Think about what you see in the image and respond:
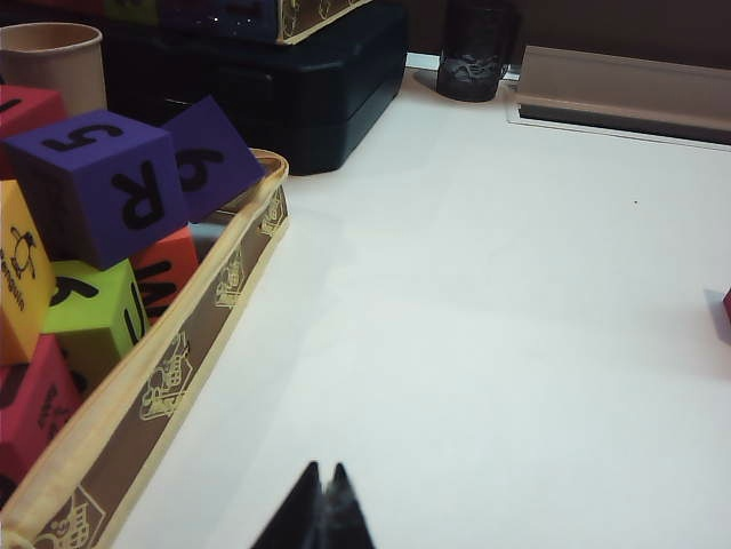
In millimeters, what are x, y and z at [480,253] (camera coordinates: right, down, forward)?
(74, -16, 367)

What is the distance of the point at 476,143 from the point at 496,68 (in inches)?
5.59

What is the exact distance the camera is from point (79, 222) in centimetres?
22.7

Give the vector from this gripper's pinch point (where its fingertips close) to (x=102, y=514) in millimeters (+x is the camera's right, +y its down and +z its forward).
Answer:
(-89, 48, 93)

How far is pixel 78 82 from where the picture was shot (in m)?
0.39

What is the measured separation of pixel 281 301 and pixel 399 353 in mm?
80

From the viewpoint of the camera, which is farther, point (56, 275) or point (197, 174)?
point (197, 174)

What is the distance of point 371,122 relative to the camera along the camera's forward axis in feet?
1.71

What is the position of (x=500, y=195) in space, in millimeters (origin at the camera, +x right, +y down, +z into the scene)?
(106, -68, 438)

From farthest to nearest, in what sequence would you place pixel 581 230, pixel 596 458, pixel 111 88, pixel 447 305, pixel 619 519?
pixel 111 88
pixel 581 230
pixel 447 305
pixel 596 458
pixel 619 519

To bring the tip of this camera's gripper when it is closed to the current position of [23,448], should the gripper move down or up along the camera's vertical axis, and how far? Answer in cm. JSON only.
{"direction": "down", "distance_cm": 2.2}

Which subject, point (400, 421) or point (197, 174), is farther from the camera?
point (197, 174)

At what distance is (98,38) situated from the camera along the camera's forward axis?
0.39 meters

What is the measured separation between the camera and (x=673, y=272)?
36.4cm

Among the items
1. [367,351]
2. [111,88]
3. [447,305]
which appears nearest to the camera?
[367,351]

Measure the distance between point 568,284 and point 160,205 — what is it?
0.830 ft

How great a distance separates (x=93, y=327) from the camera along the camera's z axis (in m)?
0.21

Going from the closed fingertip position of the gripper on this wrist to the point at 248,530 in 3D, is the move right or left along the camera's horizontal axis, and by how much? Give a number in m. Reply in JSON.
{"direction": "left", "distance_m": 0.041}

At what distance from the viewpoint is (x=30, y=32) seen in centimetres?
39.7

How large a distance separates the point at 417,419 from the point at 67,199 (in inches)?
7.27

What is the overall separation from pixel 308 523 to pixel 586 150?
52.4 centimetres

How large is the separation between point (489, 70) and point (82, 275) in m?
0.51

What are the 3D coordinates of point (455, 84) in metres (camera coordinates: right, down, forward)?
(0.094, -0.225, 0.611)

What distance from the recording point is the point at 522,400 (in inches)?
10.41

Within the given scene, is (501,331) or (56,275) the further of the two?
(501,331)

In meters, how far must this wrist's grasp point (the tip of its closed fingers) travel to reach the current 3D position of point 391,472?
0.14

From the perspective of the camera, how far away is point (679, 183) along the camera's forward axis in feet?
1.56
